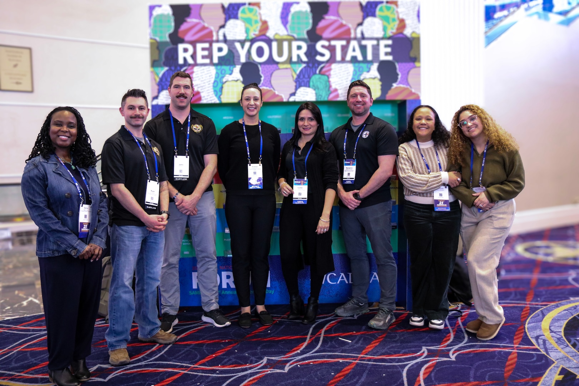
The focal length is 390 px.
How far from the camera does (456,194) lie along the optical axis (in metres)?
2.69

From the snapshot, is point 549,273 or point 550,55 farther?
point 550,55

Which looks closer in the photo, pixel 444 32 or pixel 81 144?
pixel 81 144

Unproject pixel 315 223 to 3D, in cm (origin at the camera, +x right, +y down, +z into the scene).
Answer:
(19, 23, 289)

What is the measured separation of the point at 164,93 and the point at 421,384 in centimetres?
279

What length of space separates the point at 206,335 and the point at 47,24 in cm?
527

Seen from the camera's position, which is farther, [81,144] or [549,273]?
[549,273]

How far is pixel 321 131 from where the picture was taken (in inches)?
116

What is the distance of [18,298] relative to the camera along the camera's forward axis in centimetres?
379

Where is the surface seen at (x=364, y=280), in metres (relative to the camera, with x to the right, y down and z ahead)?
(0.60, 0.70, 3.13)

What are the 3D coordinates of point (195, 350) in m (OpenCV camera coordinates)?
(-0.62, 1.04, 2.55)

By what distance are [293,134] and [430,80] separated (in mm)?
1432

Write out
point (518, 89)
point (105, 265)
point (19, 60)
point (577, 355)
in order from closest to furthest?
point (577, 355), point (105, 265), point (19, 60), point (518, 89)

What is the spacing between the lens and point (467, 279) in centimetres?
351

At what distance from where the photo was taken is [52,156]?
201 centimetres

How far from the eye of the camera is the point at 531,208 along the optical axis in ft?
23.1

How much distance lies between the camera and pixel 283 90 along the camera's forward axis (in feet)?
10.8

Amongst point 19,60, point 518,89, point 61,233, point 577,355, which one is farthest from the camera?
point 518,89

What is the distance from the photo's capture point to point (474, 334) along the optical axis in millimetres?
2730

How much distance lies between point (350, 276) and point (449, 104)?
70.2 inches

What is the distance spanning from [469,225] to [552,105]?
18.8 feet

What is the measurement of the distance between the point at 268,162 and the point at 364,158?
717 millimetres

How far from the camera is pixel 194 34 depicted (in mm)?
3229
